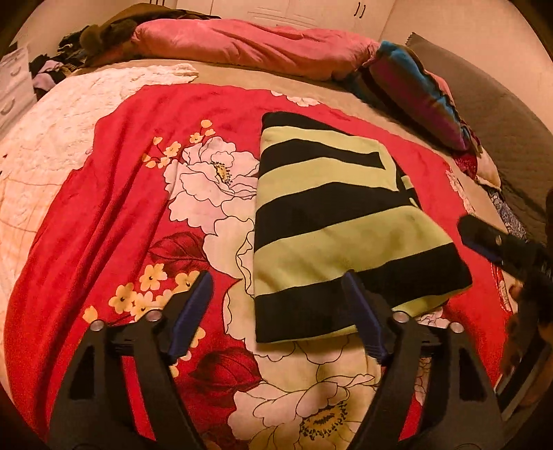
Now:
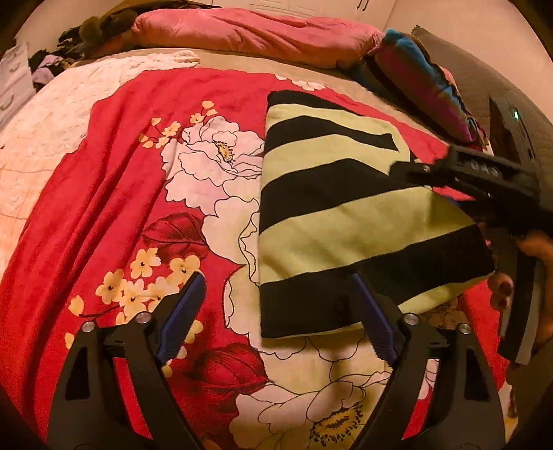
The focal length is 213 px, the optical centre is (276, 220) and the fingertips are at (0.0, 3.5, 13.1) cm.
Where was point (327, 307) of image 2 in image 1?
[315, 315]
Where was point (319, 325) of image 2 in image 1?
[308, 332]
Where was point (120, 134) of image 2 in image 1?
[124, 153]
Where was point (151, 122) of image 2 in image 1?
[153, 141]
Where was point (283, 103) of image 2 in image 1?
[277, 126]
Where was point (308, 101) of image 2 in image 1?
[300, 122]
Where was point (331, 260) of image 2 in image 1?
[316, 275]
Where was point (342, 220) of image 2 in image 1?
[326, 241]
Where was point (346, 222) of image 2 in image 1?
[330, 242]
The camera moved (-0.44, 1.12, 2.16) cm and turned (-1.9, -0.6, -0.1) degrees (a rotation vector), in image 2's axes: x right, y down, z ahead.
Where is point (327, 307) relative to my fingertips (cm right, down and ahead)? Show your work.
In image 1: (315, 315)
Lens distortion: too large to triangulate
Depth ~ 12.2 cm
Right of the camera ~ 3.2 cm
Down from the camera ~ 5.4 cm
From the fingertips = (right, down, depth) - fingertips = (3.2, 5.4, 12.2) - (0.0, 3.5, 13.1) = (3.2, 1.9, -0.9) cm
Would closing now pinch that exact spot? maybe
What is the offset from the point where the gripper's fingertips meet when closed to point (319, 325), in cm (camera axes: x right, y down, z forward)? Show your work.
In image 1: (308, 332)
Lens distortion: too large to triangulate
Depth ~ 11.8 cm
Right of the camera ~ 2.7 cm
Down from the camera ~ 6.5 cm
From the fingertips = (right, down, depth) - fingertips = (2.7, 6.5, 11.8) - (0.0, 3.5, 13.1) = (2.7, 3.0, -1.3) cm
Would closing now pinch that exact spot? no
